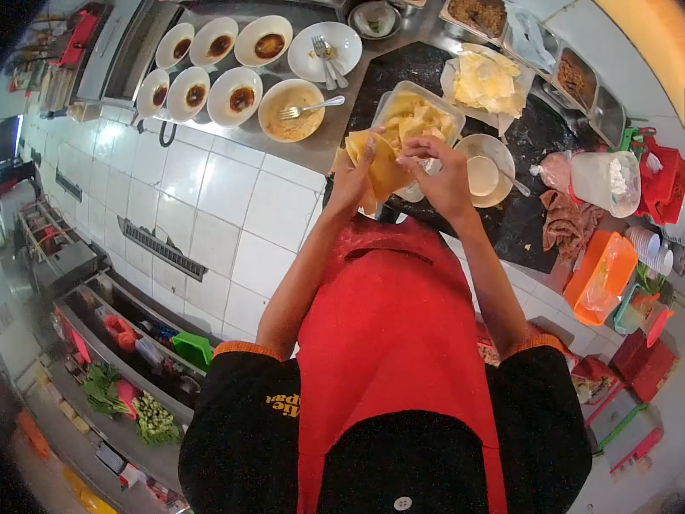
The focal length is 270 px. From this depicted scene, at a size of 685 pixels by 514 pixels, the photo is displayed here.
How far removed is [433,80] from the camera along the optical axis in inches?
19.63

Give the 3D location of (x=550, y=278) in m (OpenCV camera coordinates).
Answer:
(0.653, 0.069, 0.639)

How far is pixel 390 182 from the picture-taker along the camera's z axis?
42.8cm

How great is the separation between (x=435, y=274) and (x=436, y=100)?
387 mm

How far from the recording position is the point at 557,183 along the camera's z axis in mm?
500

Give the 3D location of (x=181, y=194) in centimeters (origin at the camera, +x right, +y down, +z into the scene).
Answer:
(-112.9, -42.8, 156.0)

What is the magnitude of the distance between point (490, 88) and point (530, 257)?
47.7 centimetres

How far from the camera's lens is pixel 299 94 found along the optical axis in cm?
54.5

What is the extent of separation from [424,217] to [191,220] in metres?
1.60

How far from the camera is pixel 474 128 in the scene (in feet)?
1.76

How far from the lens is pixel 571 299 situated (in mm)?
589

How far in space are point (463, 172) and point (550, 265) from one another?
21.73 inches

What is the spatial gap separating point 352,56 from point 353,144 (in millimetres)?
315

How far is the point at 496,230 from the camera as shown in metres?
0.61

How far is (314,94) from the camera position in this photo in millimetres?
518

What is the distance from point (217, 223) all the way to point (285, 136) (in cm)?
125.9

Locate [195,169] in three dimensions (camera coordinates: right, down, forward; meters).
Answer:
(-1.017, -0.595, 1.534)

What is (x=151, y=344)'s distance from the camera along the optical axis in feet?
5.02
